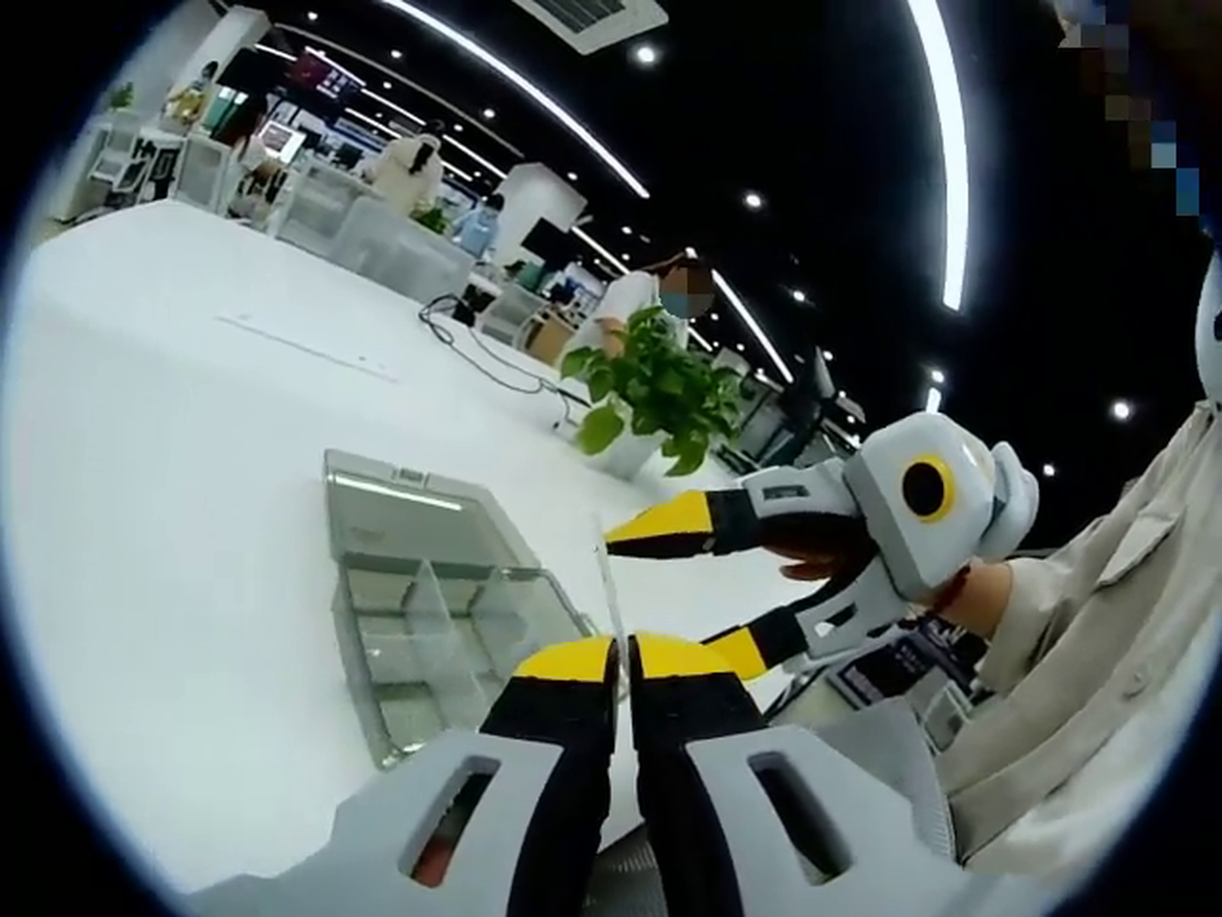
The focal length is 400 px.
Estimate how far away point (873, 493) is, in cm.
16.2
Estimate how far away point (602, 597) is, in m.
0.397
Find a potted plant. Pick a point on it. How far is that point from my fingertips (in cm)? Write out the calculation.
Where the fingertips would meet: at (631, 645), depth: about 11.6 cm
Potted plant: at (659, 396), depth: about 70.9 cm
Forward = object depth - fingertip depth = 70.9 - 11.6 = 59.3 cm
Right of the fingertips: about 6.7 cm
Down from the fingertips: about -16.5 cm
Total distance = sqrt(forward^2 + right^2 + down^2) = sqrt(59.3^2 + 6.7^2 + (-16.5)^2) = 61.9 cm
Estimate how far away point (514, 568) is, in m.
0.275
